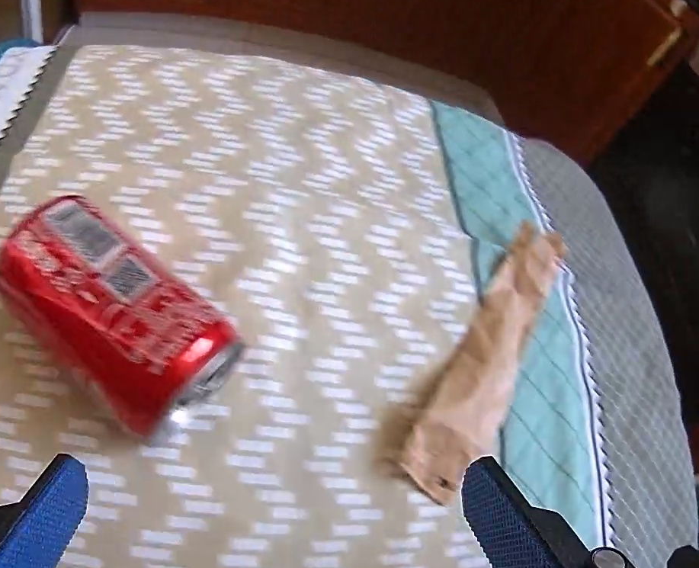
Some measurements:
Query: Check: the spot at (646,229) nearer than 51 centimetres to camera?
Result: No
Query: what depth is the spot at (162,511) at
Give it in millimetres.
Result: Maybe 148 millimetres.
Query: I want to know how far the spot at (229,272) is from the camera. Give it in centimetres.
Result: Roughly 20.9 centimetres.
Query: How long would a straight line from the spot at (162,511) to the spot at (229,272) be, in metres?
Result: I'd say 0.109 metres.
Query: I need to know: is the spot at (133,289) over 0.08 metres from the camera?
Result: Yes
